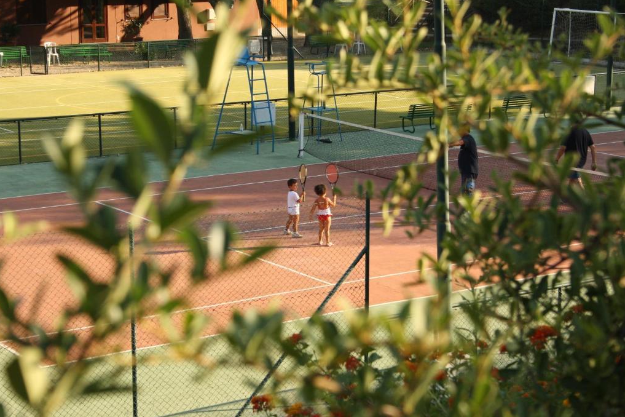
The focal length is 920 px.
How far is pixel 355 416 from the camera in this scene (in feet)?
7.52

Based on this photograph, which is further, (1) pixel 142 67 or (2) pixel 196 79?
(1) pixel 142 67

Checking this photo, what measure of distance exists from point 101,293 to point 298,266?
39.0 feet

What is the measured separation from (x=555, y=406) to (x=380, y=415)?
4.59 ft

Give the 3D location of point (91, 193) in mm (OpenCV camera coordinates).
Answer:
(-305, -21, 1266)

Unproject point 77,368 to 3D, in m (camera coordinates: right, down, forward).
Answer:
(-0.38, 0.26, 1.48)

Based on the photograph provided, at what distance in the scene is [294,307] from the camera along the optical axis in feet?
37.6

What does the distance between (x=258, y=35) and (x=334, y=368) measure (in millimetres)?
51344

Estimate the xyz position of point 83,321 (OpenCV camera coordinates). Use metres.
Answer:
(-2.51, 1.24, 10.03)

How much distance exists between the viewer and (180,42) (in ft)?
154

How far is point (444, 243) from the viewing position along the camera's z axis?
3071 mm

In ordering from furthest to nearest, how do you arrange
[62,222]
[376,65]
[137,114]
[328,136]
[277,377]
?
[328,136]
[62,222]
[376,65]
[277,377]
[137,114]

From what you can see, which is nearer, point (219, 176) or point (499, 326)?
point (499, 326)

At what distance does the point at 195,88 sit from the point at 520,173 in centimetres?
175

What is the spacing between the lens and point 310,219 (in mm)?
15461

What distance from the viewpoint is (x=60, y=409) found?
28.1ft

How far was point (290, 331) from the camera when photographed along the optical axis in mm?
10227

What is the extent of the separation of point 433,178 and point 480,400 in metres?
17.8

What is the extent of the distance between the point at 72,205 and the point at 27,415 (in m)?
10.1

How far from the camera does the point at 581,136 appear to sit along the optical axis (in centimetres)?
1453

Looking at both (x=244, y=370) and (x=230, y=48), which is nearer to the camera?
(x=230, y=48)

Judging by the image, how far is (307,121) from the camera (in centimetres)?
2620

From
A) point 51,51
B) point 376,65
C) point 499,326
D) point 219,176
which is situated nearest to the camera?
point 376,65
